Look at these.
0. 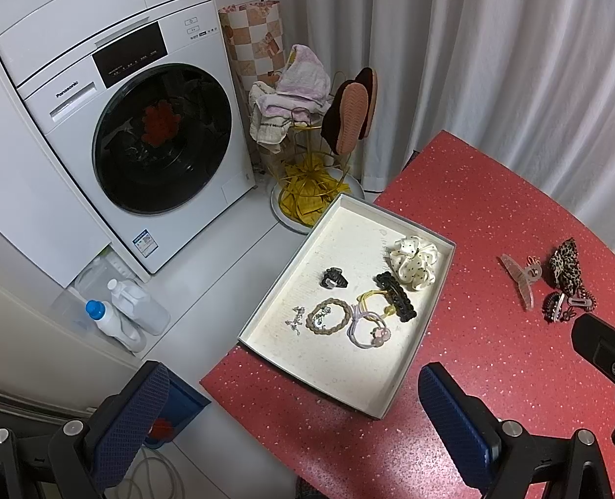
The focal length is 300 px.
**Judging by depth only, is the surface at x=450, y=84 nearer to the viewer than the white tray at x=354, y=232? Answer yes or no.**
no

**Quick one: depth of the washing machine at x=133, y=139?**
70.0 cm

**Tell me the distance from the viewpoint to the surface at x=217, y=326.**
99.0 cm

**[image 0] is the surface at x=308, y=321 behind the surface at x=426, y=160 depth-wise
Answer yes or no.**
no

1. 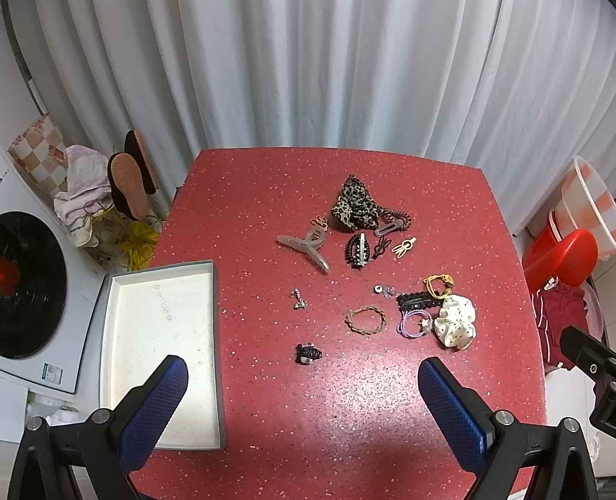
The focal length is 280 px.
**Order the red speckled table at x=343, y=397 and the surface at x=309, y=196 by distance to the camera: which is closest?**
the red speckled table at x=343, y=397

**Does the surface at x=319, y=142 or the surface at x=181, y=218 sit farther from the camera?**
the surface at x=319, y=142

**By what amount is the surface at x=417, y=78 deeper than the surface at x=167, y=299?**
20.8 cm

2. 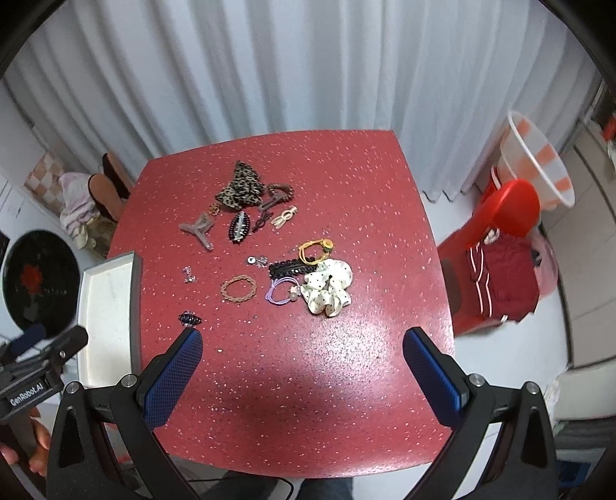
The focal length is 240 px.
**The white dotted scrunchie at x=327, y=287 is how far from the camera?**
36.8 cm

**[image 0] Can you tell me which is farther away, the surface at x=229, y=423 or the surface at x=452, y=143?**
the surface at x=229, y=423

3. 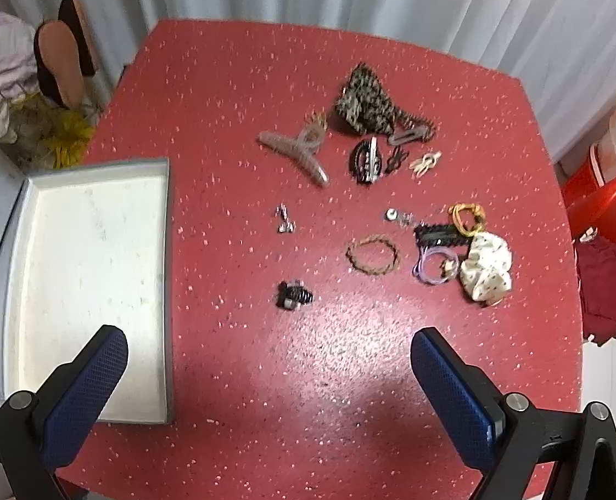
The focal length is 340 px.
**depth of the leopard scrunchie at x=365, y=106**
41.7 cm

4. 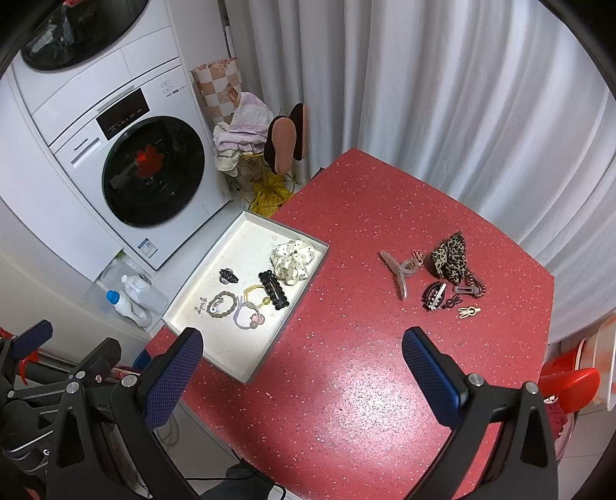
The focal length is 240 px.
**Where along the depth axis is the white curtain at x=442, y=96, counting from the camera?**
46.8 cm

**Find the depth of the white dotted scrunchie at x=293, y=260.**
43.9 cm

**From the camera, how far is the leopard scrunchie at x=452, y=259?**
40.6 cm

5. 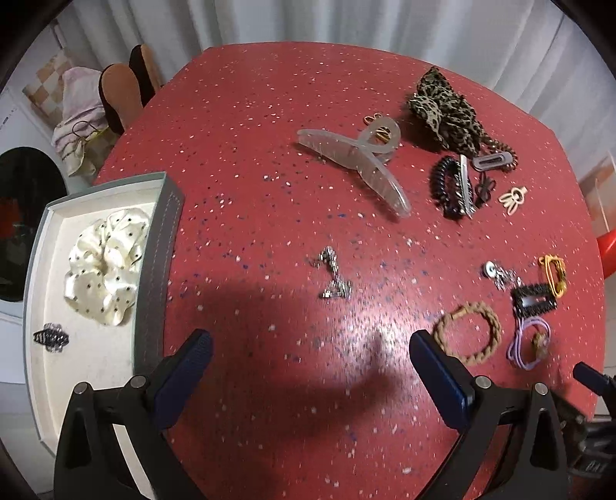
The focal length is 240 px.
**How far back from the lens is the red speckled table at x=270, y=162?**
18.2 cm

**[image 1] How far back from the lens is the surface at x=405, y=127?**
76.7 cm

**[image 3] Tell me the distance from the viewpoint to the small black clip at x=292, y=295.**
33.5 cm

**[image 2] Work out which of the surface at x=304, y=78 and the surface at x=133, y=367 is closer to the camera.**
the surface at x=133, y=367

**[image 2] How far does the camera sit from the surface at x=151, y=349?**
35.8 cm

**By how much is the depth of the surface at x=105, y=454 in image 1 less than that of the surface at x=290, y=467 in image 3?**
25.2 cm

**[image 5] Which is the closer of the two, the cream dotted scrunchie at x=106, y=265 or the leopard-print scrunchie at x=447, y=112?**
the cream dotted scrunchie

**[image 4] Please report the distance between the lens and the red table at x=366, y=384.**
34.4 cm

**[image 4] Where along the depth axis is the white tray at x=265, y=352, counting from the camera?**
35.9 cm

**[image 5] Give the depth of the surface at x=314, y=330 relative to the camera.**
14.3 cm

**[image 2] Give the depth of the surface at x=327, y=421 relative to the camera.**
29.3 cm

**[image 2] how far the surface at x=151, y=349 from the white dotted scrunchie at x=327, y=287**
34.6 cm

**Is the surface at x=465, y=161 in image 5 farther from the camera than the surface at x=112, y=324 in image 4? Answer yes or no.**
no

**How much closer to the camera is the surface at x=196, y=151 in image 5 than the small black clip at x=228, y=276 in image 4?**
24.3 cm

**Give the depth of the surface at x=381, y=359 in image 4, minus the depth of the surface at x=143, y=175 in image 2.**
-20.7 cm

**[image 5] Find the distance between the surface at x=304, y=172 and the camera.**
17.8 cm

